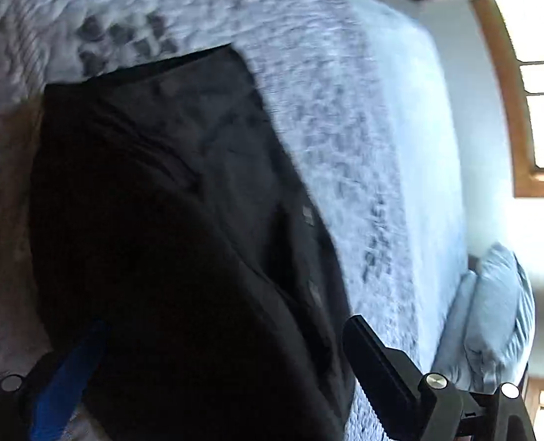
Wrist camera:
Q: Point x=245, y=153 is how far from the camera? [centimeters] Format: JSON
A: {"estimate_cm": 27.5}
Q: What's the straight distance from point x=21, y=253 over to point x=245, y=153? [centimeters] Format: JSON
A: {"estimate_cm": 20.7}
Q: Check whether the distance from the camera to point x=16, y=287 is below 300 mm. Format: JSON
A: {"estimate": true}
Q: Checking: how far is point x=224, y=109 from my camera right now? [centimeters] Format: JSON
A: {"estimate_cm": 25.7}
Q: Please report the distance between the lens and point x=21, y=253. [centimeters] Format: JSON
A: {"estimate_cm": 14.9}
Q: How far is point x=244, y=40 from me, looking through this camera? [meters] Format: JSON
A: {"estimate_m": 0.292}
